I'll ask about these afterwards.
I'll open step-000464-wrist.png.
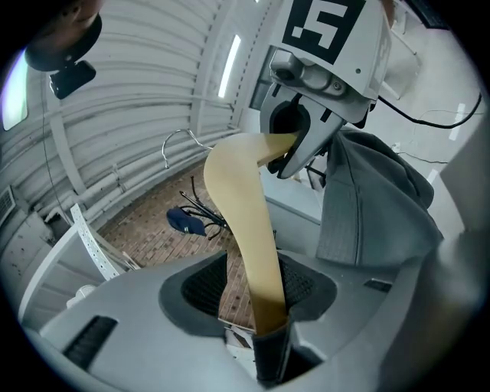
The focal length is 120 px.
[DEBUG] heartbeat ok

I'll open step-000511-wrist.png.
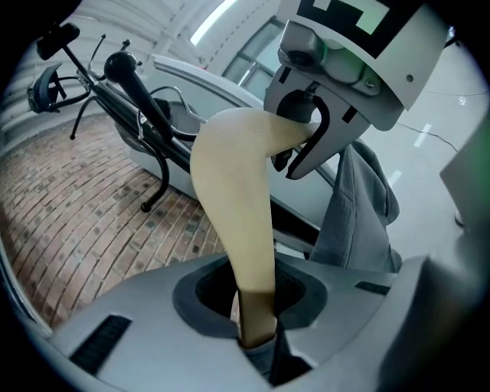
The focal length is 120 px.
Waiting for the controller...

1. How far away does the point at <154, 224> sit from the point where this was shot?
435mm
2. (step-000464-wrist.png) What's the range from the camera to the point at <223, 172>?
100mm
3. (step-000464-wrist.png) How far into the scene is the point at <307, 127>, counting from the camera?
114mm
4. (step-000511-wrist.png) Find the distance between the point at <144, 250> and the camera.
340mm
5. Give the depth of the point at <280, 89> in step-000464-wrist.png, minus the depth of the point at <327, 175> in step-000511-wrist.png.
-364mm
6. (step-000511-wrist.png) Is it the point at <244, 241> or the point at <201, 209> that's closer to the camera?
the point at <244, 241>
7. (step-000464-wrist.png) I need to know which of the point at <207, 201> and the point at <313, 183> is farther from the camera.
the point at <313, 183>
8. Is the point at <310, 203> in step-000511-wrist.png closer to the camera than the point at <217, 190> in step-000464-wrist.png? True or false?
false
